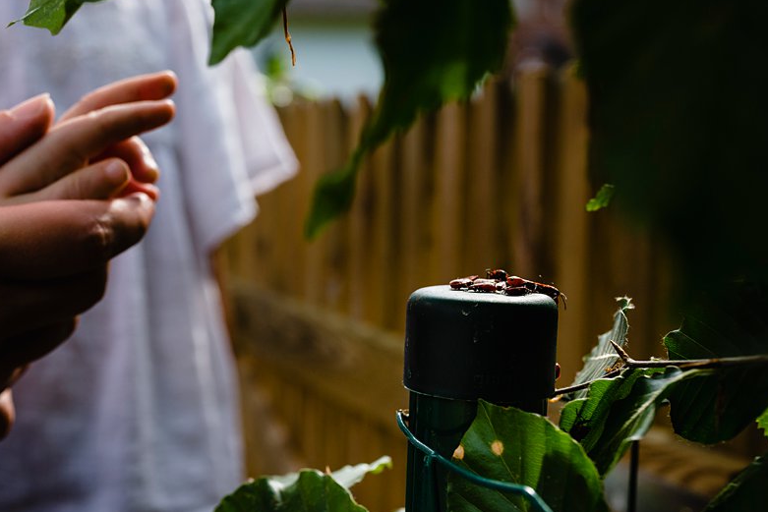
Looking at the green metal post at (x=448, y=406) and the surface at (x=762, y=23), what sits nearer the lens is the surface at (x=762, y=23).
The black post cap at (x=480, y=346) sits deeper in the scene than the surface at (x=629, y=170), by 0.120 metres.
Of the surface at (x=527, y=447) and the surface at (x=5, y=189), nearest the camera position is the surface at (x=527, y=447).
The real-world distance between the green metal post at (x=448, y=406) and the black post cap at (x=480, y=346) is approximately 0.022 metres.
